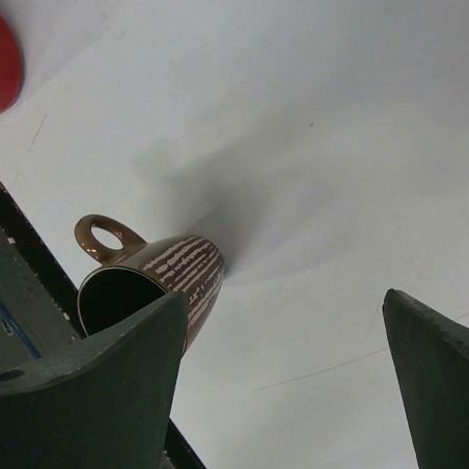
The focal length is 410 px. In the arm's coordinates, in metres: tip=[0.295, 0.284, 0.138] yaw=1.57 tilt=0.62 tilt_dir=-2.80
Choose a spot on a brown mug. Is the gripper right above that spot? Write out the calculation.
Brown mug: pixel (141, 270)
Going straight down, the gripper lands at: (331, 221)
Offset right in the image ≈ -0.085 m
Offset up in the image ≈ -0.010 m
Image right, in the arm's axes = (cos(yaw), sin(yaw)) = (cos(1.57), sin(1.57)) = (0.001, 1.000)
Image up, in the arm's axes = (-sin(yaw), cos(yaw)) = (-1.000, 0.001)
Move = offset right * image right + offset up * image up = -0.085 * (0.001, 1.000) + (-0.010) * (-1.000, 0.001) = (0.010, -0.085) m
Goal = tip + move = (0.295, 0.284) + (0.010, -0.085) = (0.305, 0.199) m
Distance to move = sqrt(0.010^2 + (-0.085)^2) = 0.086 m
Lined up (within 0.02 m)? 0.086 >= 0.02, so no
